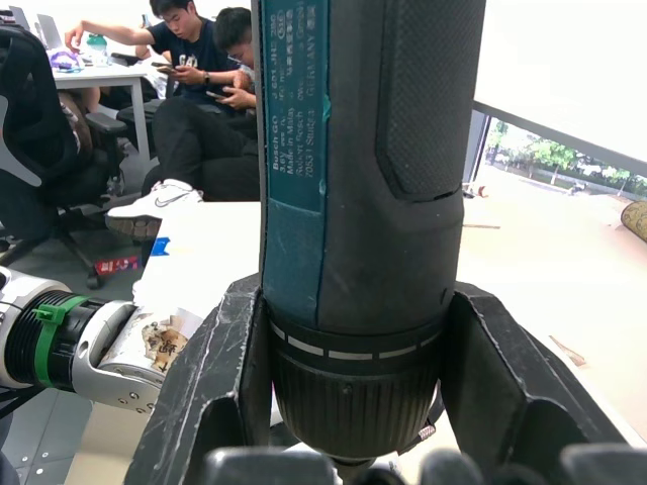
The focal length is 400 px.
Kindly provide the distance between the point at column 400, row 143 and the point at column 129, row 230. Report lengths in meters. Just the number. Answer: 1.12
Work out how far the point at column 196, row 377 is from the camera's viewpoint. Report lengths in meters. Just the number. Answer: 0.06
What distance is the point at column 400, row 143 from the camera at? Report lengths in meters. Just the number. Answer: 0.06
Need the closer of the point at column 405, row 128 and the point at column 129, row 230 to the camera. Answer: point at column 405, row 128
